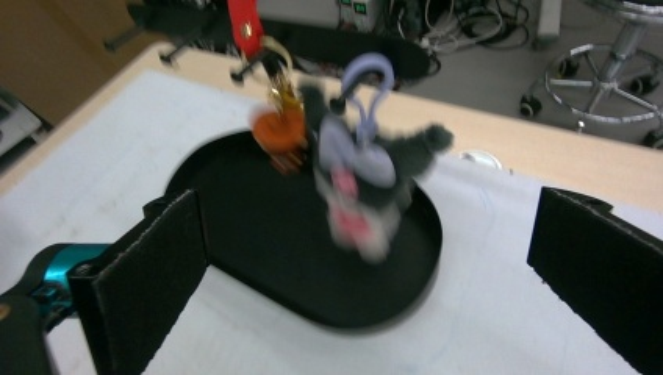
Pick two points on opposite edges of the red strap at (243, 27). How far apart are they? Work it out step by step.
Actual span ≈ 1.6 cm
Opposite edges: (233, 29), (261, 25)
Span in pixels = √((261 − 233)² + (29 − 25)²) = 28 px
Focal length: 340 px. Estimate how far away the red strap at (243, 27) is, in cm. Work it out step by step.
Distance from the camera = focal length × actual span / span in pixels = 340 × 1.6 / 28 = 19.4 cm
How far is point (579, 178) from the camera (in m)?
0.319
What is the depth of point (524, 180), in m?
0.311
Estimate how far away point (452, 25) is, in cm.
142.6
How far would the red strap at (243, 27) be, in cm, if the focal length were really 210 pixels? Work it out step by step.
Distance from the camera = focal length × actual span / span in pixels = 210 × 1.6 / 28 = 12.0 cm
